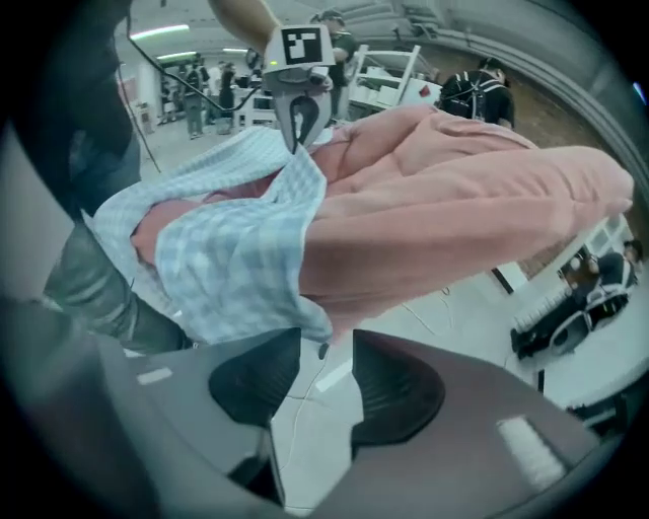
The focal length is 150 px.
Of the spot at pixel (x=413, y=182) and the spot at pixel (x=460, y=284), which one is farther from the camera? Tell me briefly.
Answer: The spot at pixel (x=460, y=284) is further away.
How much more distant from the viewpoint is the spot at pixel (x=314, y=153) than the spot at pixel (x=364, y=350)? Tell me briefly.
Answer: It's 15.2 in deeper.
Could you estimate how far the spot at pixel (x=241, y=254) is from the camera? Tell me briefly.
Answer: It's 3.0 in away.
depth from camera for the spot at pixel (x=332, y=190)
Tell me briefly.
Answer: Depth: 19.4 in.
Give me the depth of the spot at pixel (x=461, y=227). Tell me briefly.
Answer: I'd estimate 1.8 in.
